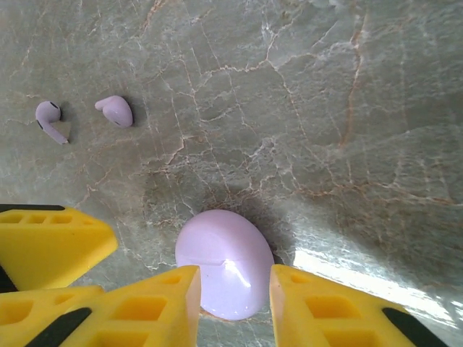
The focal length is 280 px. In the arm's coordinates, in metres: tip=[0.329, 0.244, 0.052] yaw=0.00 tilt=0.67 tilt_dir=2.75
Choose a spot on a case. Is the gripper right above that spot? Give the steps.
Case: pixel (221, 253)
Spot straight below the gripper: (276, 245)
Error right in the image ~ -0.017 m
Error up in the image ~ -0.003 m
Image right, in the arm's axes = (cos(yaw), sin(yaw)) = (cos(0.00), sin(0.00)) = (1.000, 0.000)
Image up, in the arm's axes = (-sin(yaw), cos(yaw)) = (0.000, 1.000)
Move = error right * image right + error up * image up = -0.017 * (1.000, 0.000) + (-0.003) * (0.000, 1.000) = (-0.017, -0.003) m
Goal = tip + move = (0.329, 0.244) + (-0.017, -0.003) = (0.312, 0.241) m
Distance to move = sqrt((-0.017)**2 + (-0.003)**2) = 0.017 m
Lined up (within 0.02 m)? 0.017 < 0.02, so yes
